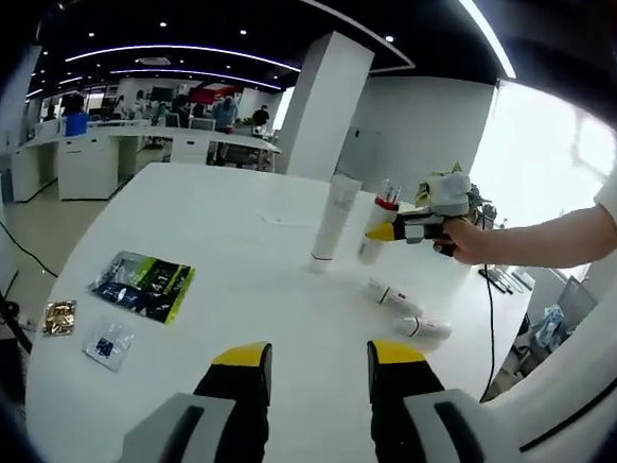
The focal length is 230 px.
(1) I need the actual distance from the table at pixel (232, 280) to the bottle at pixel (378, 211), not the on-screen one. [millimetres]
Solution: About 267 mm
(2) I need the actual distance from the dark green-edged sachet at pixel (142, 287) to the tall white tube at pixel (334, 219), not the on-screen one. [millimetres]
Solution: About 330 mm
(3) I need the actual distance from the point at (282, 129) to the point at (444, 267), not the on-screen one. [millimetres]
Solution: About 2937 mm
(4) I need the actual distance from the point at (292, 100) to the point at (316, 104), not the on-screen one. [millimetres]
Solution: About 521 mm
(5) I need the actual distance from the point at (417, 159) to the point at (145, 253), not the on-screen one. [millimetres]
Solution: About 3003 mm
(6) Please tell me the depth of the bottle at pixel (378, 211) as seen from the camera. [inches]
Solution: About 14.5 in
